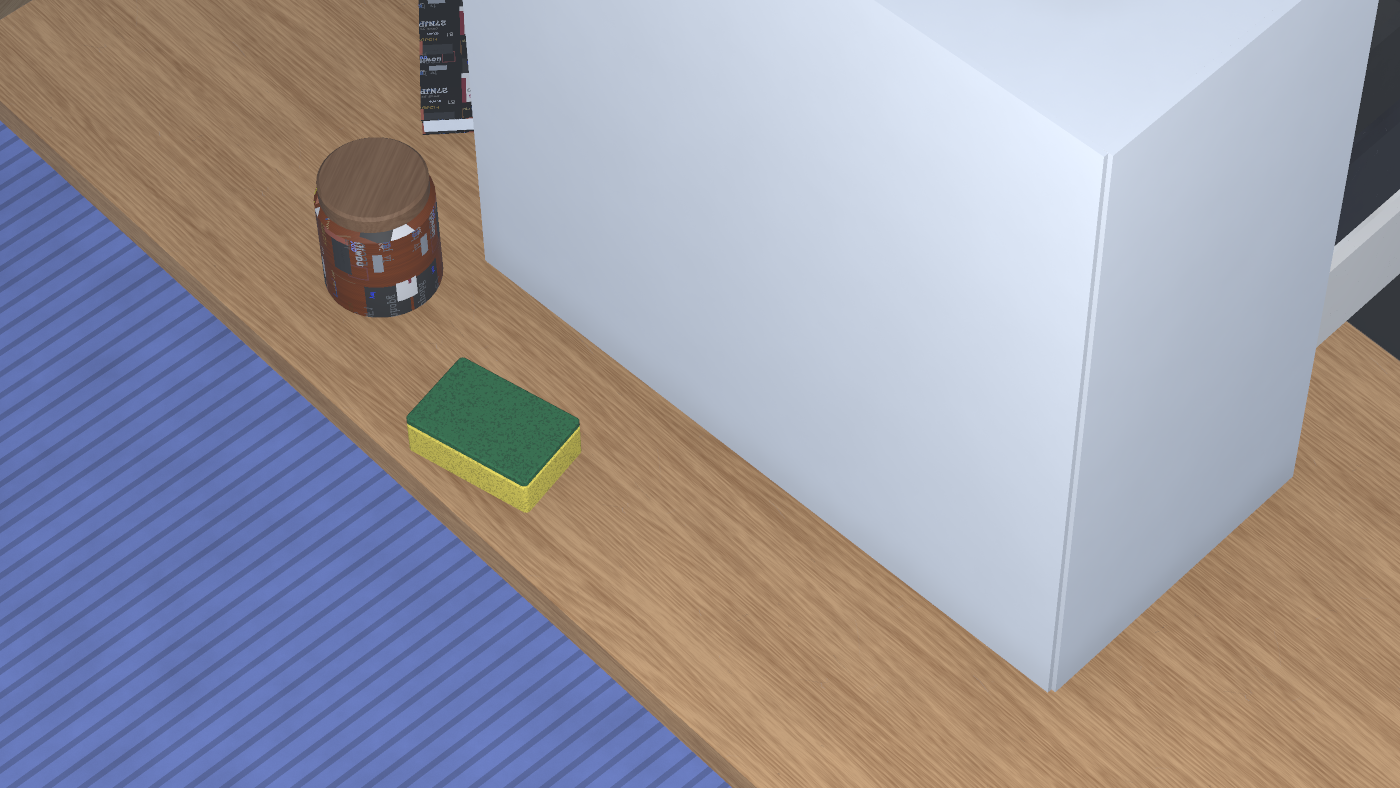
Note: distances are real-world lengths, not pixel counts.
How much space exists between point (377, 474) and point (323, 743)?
278 millimetres

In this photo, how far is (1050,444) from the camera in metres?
2.237

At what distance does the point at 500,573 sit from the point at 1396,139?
63.8 centimetres

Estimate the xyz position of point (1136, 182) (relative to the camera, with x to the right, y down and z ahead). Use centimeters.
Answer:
(23.4, -11.3, 206.4)

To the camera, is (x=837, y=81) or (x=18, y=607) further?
(x=18, y=607)

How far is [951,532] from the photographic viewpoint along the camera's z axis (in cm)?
238.7

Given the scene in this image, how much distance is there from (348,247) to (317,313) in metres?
0.081

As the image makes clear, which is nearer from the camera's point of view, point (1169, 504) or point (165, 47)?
point (1169, 504)

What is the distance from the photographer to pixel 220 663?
3.224m

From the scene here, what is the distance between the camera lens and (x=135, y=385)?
11.182ft

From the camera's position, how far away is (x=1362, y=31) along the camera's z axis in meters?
2.179

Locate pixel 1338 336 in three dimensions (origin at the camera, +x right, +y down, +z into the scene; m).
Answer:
(0.429, -0.039, 2.593)

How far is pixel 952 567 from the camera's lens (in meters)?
2.413

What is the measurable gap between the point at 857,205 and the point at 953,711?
1.182ft

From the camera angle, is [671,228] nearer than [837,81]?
No

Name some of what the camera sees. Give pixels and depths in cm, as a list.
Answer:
- jar (378, 227): 253.8 cm

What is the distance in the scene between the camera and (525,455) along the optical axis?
249.5cm

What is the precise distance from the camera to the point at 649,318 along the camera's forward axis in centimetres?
251.5
